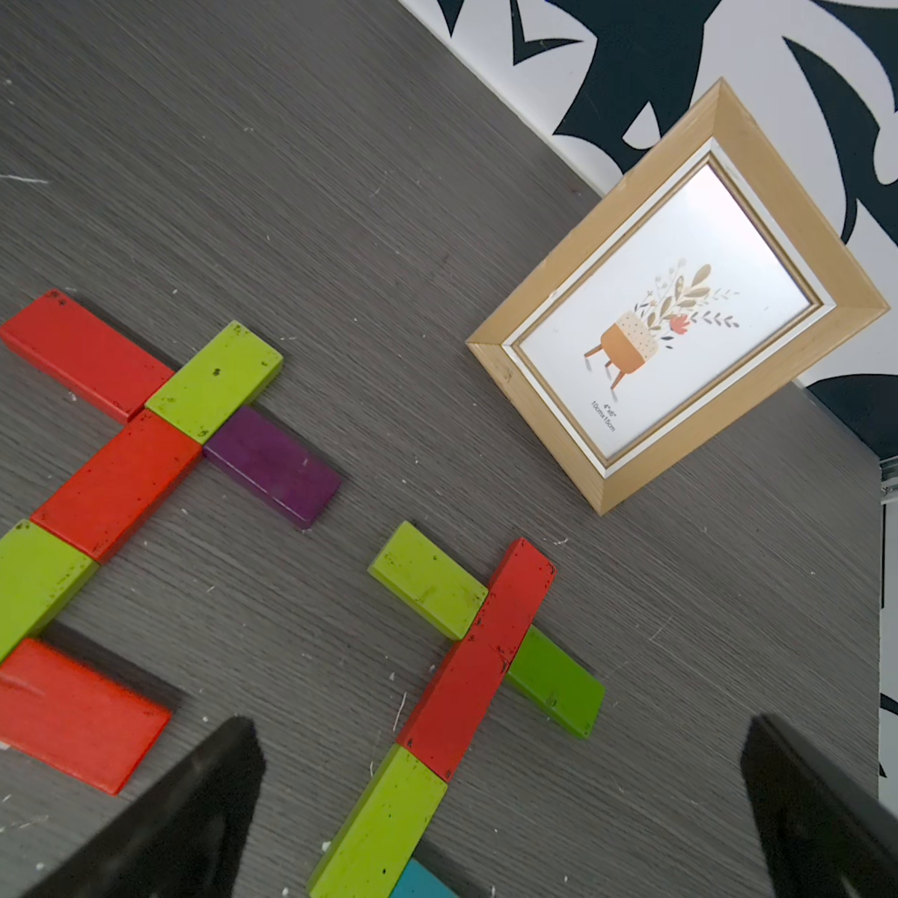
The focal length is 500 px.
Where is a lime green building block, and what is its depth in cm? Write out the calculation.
Position in the image: (366, 858)
Opposite edges: (348, 817), (410, 855)
Size in the image = sqrt((410 - 348)^2 + (855 - 817)^2) = 73 px
True size ≈ 3.2 cm
Distance = focal length * true size / size in the image = 500 * 3.2 / 73 = 21.9 cm
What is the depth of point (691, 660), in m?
0.35
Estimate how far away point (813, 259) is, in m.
0.26
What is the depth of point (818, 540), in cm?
46.1
